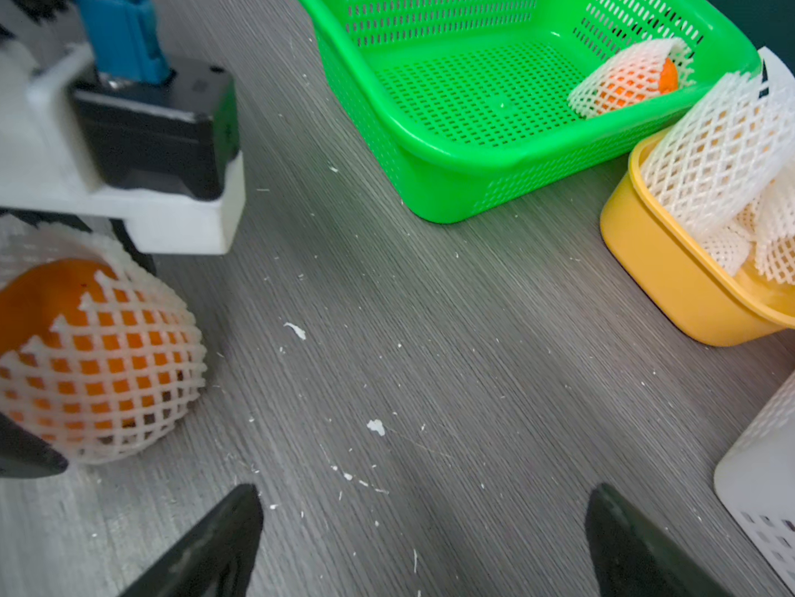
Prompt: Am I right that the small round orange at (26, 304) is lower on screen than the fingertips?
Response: No.

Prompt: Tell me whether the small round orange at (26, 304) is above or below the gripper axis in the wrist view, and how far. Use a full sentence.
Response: Looking through the wrist camera, the vertical separation between the gripper's forward line and the small round orange at (26, 304) is 1.8 cm up.

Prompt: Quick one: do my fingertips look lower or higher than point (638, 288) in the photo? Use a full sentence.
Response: The fingertips are lower in the photo.

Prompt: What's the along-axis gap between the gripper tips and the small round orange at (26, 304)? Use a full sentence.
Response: For the fingertips to be even with the small round orange at (26, 304), the arm must advance 6.2 cm.

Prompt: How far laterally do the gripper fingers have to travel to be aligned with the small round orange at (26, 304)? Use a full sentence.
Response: The left/right displacement of the small round orange at (26, 304) relative to the tool tip is 15.7 cm left.

